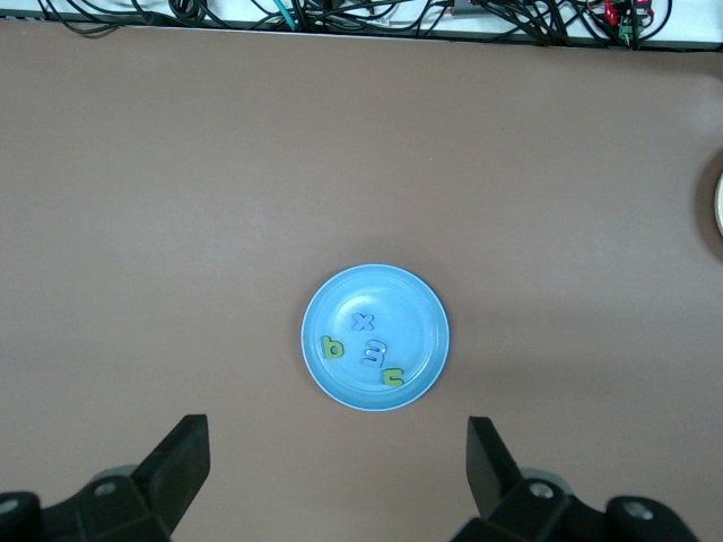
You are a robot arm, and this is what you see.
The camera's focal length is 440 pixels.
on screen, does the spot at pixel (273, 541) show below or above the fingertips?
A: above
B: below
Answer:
B: below
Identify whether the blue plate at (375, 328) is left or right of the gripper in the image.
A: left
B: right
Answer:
B: right
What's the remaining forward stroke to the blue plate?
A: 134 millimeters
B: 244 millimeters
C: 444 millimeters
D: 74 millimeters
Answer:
C: 444 millimeters
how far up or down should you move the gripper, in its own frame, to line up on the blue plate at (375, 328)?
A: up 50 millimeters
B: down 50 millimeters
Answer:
B: down 50 millimeters
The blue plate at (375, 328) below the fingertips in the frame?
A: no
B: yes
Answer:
A: no
